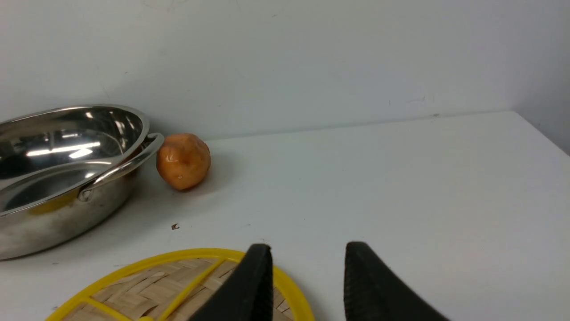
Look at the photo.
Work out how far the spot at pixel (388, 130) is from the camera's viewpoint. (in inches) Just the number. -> 20.2
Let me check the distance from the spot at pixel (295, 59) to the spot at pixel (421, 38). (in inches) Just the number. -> 5.9
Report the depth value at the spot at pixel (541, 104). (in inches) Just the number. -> 20.5
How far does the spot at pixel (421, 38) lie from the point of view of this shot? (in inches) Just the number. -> 18.9
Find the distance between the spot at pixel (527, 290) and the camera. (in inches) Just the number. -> 11.2
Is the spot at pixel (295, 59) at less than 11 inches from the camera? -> no
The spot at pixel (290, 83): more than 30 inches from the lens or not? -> no
